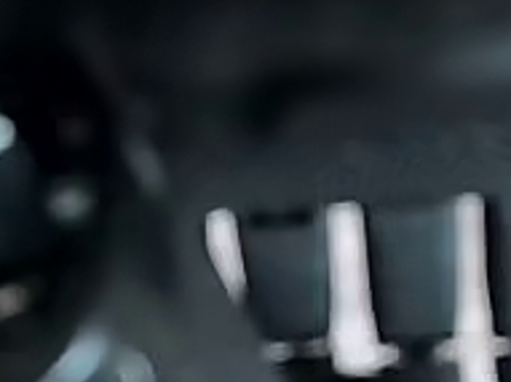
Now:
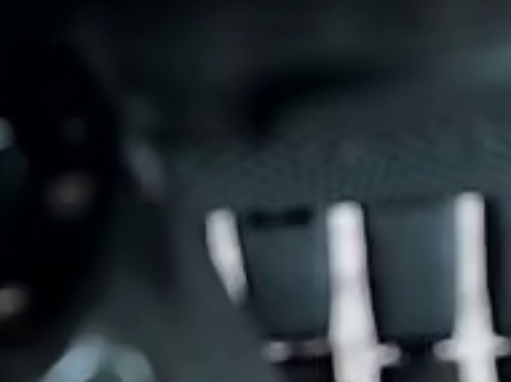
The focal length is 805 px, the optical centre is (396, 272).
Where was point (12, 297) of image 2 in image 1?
on the gripper
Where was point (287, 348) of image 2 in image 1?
on the gripper
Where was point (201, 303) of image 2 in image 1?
on the gripper
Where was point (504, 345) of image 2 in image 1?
on the gripper
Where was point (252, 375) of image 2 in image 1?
on the gripper
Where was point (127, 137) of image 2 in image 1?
on the gripper
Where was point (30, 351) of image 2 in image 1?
on the gripper
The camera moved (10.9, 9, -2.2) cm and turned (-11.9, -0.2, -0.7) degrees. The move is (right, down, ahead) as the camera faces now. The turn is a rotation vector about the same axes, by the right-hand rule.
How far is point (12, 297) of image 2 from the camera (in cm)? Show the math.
Match in image 1: it moves with the camera, so can't triangulate
Depth ≈ 6.6 cm
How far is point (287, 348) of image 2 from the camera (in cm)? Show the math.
Match in image 1: it moves with the camera, so can't triangulate
Depth ≈ 15.3 cm
